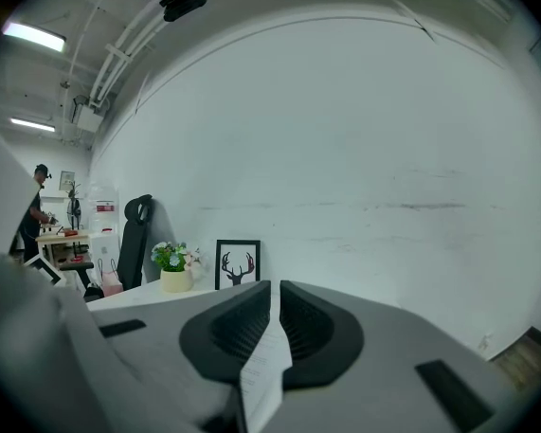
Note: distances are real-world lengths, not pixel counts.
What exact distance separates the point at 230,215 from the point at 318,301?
1.634 feet

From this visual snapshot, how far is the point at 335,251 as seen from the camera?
41.1 cm

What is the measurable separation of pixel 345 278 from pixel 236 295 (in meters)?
0.432

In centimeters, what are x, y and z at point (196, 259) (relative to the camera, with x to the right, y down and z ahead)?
(-26.4, 15.4, 47.3)

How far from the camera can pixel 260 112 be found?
1.598ft

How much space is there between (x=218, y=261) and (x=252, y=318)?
1.396 ft

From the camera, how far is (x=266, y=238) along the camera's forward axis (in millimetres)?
486

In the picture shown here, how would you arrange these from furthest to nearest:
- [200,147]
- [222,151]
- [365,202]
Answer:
[200,147] → [222,151] → [365,202]

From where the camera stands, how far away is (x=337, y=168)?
0.403 meters

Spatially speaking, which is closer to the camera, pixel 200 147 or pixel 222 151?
pixel 222 151

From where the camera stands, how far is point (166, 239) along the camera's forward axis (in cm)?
69.0

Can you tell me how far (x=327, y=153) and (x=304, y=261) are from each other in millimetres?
357

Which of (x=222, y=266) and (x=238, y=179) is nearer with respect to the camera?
(x=222, y=266)

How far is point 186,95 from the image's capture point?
65.6 centimetres

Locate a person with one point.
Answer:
[34, 213]

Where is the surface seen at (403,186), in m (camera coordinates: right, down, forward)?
(0.402, -0.088, 0.334)

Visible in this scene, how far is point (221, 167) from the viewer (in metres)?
0.549

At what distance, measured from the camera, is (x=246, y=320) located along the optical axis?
0.251ft
